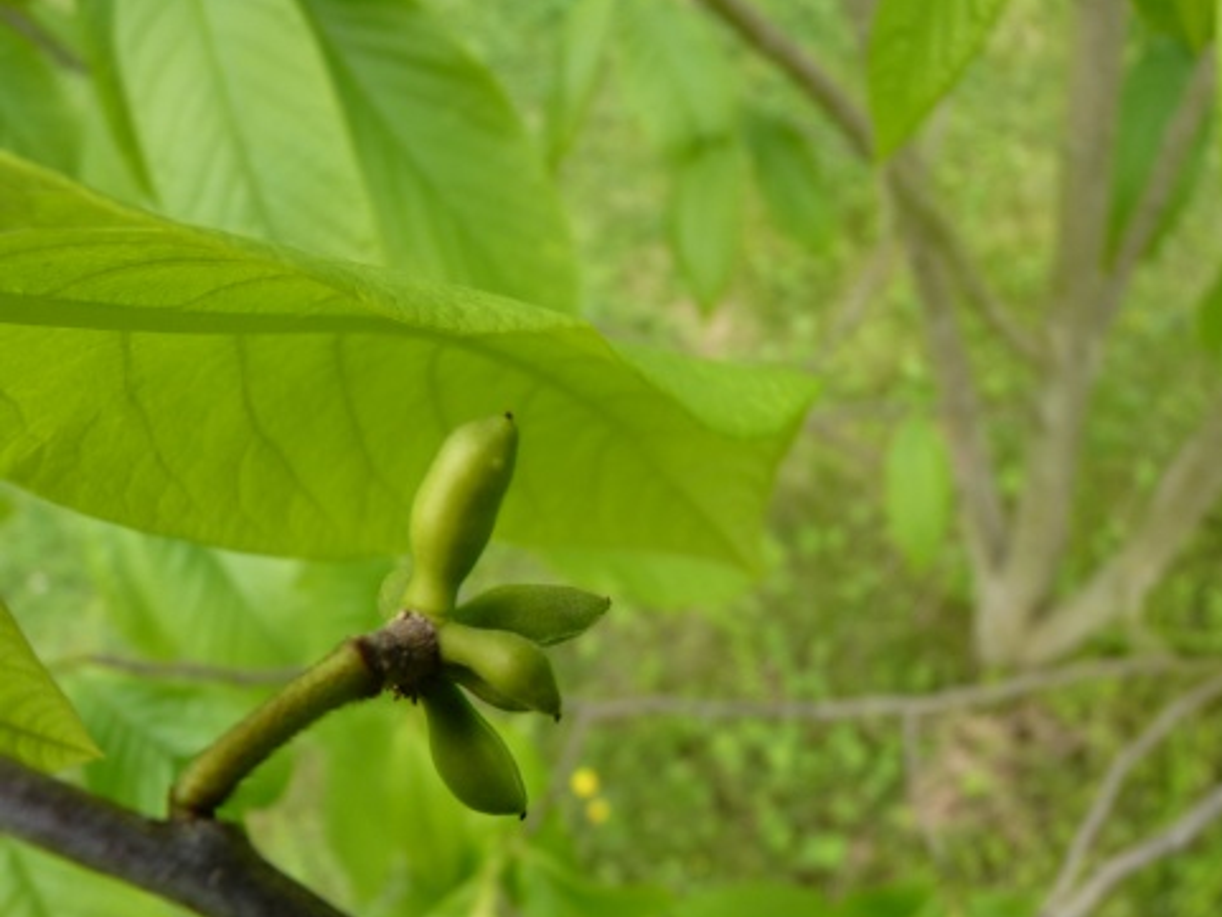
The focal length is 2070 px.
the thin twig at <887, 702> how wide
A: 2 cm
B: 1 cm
B
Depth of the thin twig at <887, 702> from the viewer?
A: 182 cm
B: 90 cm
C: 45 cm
B
